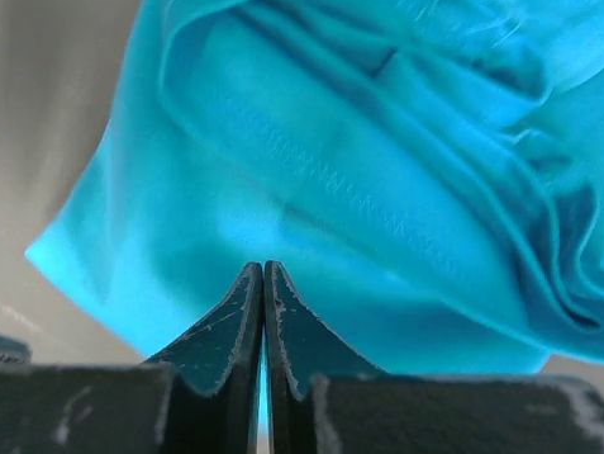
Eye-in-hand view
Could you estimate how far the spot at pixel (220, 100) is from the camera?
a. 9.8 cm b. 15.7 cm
b.
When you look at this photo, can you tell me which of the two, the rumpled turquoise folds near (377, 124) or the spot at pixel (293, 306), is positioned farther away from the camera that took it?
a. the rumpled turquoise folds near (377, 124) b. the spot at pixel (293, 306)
a.
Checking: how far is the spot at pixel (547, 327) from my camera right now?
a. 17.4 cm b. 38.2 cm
a.
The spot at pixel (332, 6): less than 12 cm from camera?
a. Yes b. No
b.
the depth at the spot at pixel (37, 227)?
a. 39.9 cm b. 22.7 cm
b.
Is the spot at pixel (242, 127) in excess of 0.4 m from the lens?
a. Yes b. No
b.
